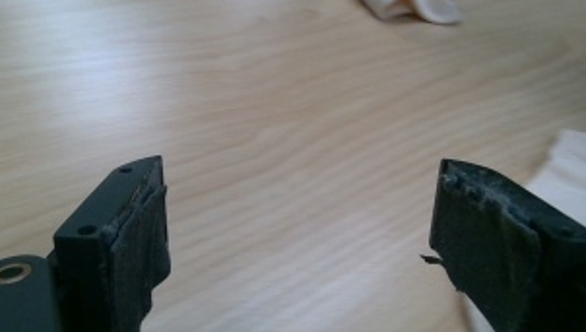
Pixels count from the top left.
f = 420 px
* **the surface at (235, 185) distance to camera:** 17.1 centimetres
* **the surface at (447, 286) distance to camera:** 16.0 centimetres
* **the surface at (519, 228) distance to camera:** 7.6 centimetres
